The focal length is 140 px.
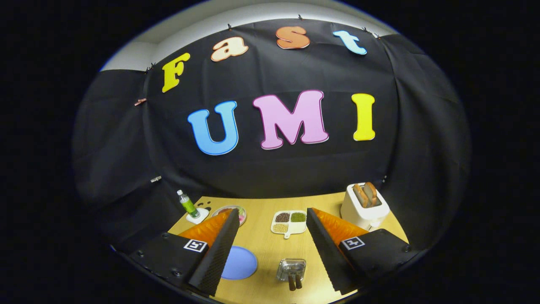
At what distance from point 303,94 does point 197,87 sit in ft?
2.054

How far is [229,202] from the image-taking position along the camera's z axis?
2.646 feet

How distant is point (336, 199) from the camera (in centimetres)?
67.9

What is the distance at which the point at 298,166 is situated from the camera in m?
0.750

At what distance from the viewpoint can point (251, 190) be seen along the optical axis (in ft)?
2.756

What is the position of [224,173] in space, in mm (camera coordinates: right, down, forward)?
(-306, 112, 820)

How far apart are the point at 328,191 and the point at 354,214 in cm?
42.5

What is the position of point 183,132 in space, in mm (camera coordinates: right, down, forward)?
(-584, -189, 753)

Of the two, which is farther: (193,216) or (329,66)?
(193,216)

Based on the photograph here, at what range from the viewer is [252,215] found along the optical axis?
664mm

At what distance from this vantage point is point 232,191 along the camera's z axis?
0.862 metres

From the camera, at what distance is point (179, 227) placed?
55.0 centimetres

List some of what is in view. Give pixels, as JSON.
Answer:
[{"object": "wire cutlery holder", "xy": [291, 269]}, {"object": "wooden table", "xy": [261, 291]}, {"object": "blue plate", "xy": [239, 263]}]

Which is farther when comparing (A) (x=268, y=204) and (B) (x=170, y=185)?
(B) (x=170, y=185)

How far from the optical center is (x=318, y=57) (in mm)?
515

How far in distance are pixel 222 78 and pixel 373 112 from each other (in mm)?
870

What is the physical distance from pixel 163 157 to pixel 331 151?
117.4cm
